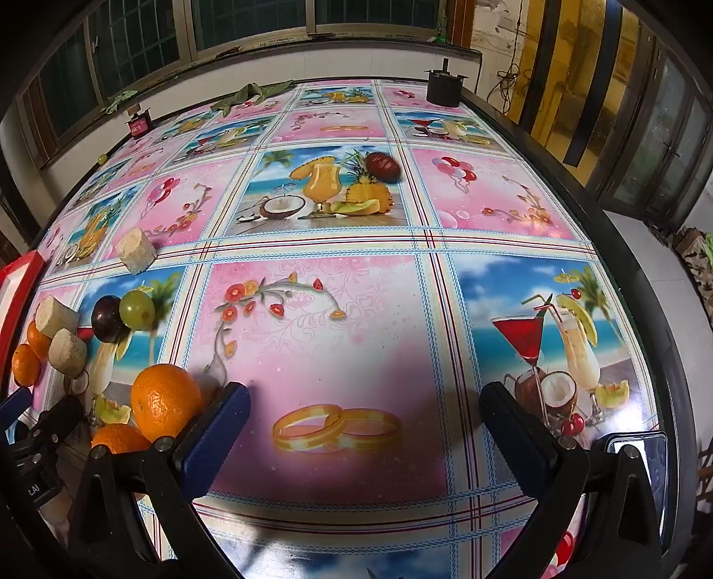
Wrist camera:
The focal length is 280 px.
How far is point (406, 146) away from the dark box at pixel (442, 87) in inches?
My estimate is 9.0 inches.
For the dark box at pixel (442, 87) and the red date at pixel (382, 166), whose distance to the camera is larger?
The dark box is the farther one.
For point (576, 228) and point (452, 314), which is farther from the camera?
The more distant is point (576, 228).
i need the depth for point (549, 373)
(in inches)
Maybe 4.6 inches.
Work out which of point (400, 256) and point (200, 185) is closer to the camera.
That's point (400, 256).
